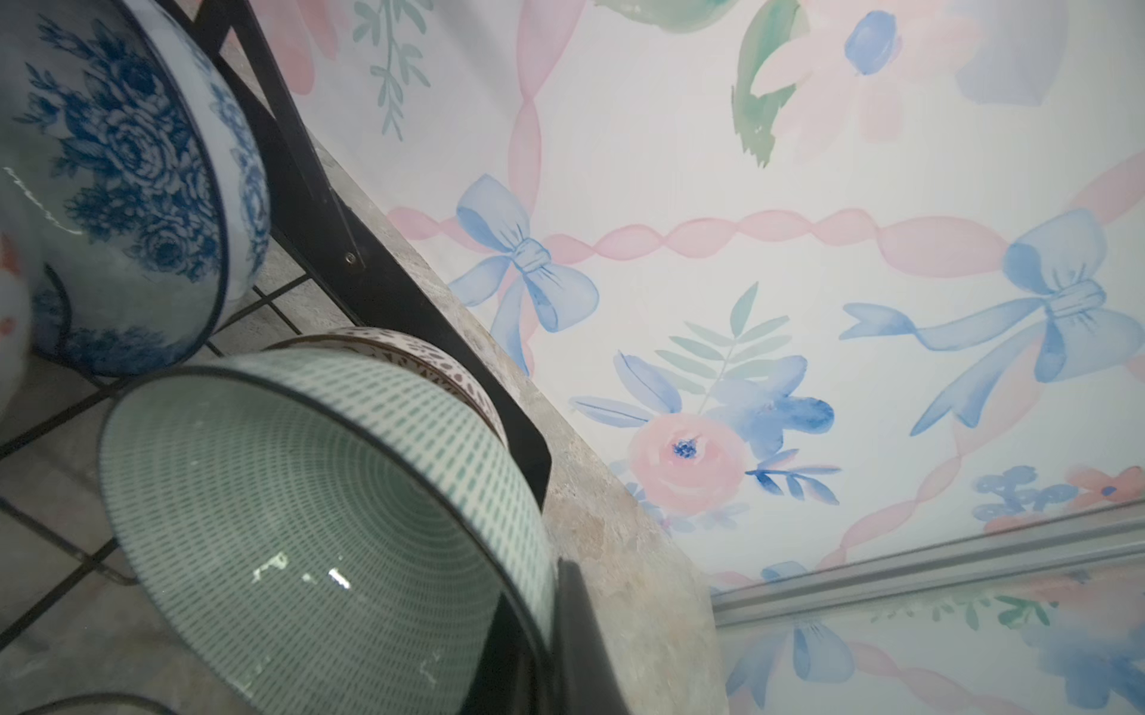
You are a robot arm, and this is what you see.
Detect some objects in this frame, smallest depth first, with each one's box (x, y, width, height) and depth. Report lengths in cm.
- green checkered bowl: [100, 349, 455, 366]; 13.2 cm
- blue floral bowl: [0, 0, 269, 376]; 15.2 cm

